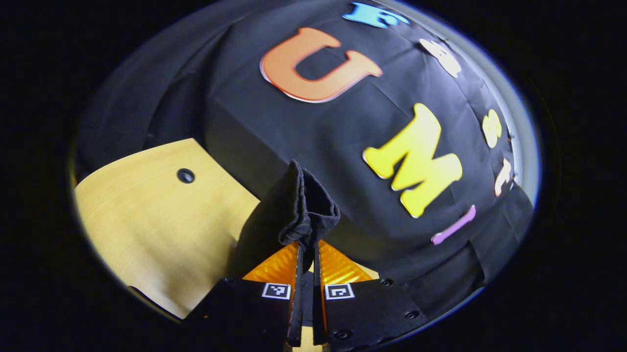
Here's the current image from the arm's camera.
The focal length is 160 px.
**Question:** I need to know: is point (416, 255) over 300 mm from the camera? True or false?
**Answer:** True

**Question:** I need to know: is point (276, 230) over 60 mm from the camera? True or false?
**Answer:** True

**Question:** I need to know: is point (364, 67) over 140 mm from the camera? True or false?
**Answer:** True

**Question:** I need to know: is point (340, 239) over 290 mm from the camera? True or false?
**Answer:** True

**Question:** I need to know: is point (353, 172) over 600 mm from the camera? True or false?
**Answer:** False

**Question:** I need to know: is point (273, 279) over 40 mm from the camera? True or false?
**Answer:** True

